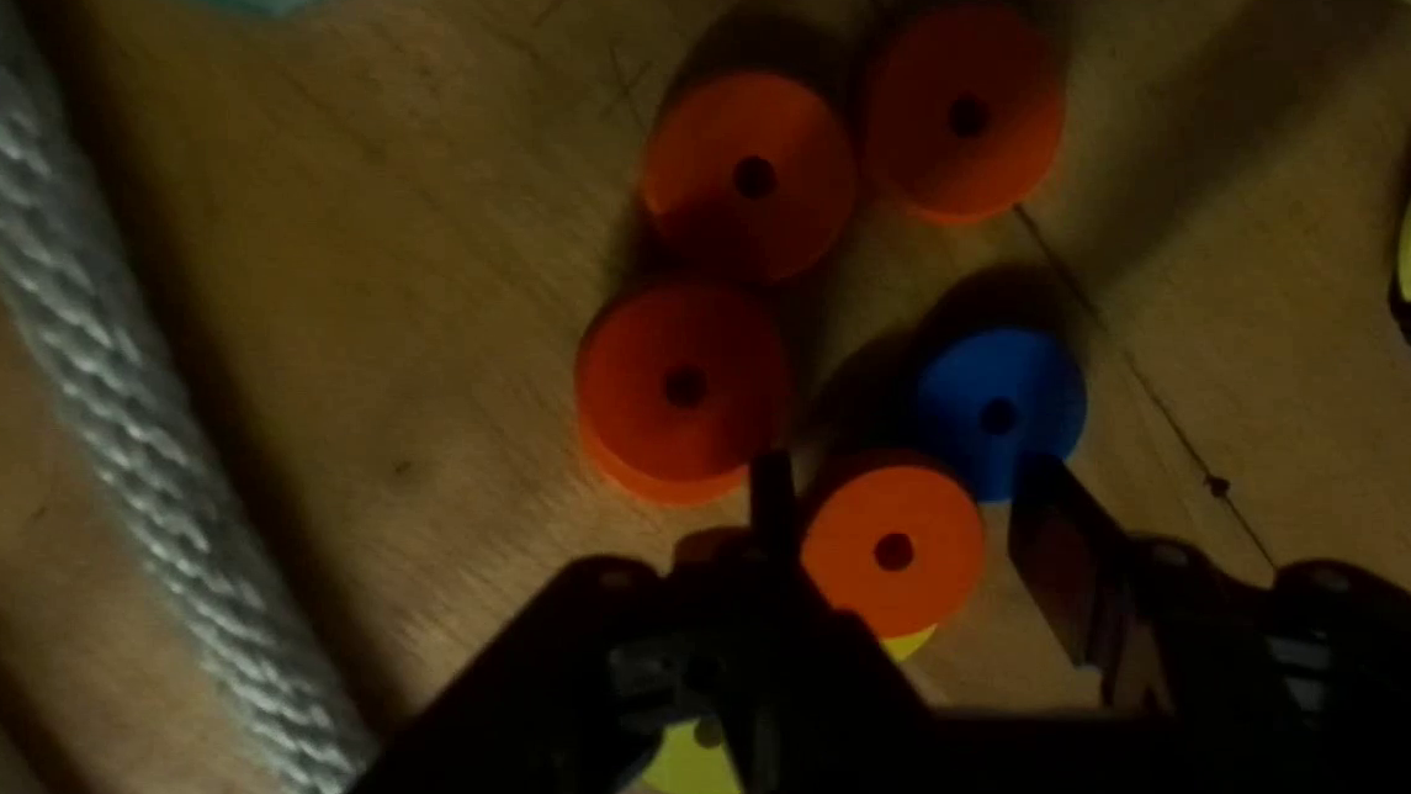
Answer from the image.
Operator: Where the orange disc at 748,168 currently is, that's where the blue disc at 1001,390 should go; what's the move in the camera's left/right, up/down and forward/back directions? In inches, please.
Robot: left by 1.9 inches, up by 1.5 inches, back by 0.6 inches
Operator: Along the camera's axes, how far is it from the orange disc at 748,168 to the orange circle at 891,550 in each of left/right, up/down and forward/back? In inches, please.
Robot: right by 1.0 inches, down by 2.7 inches, forward by 0.5 inches
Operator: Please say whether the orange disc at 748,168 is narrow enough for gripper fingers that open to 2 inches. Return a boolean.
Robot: true
